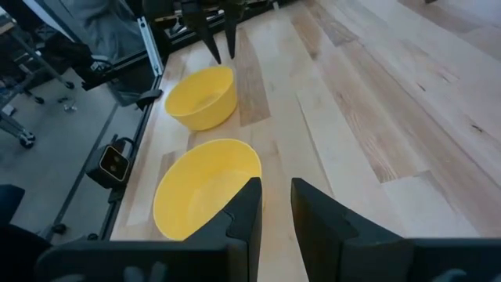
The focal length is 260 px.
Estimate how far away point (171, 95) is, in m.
0.413
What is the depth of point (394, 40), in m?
0.374
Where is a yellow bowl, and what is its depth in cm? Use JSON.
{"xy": [211, 172], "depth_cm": 31.0}
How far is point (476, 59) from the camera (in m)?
0.295
